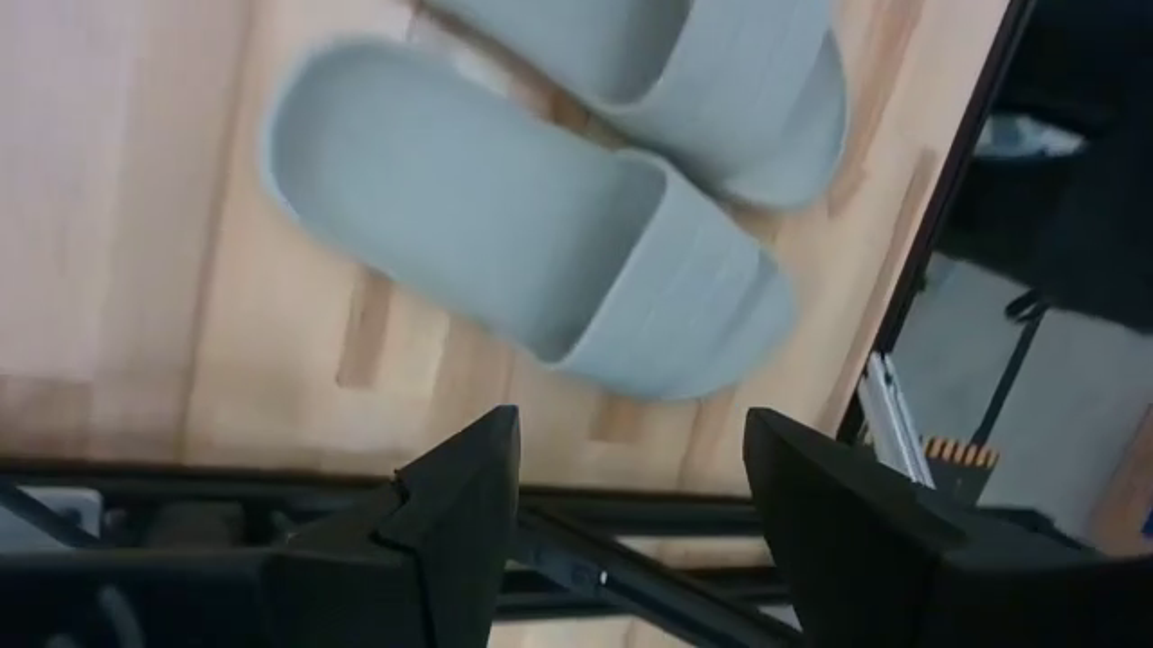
Does the grey slide at (x=553, y=234) fit in 0.2 m of space side to side? -> yes
Compute the depth of the grey slide at (x=553, y=234) in camera coordinates. In metres, please. -> 0.241 m.
The grey slide at (x=553, y=234) length in metres? -> That's around 0.249 m.
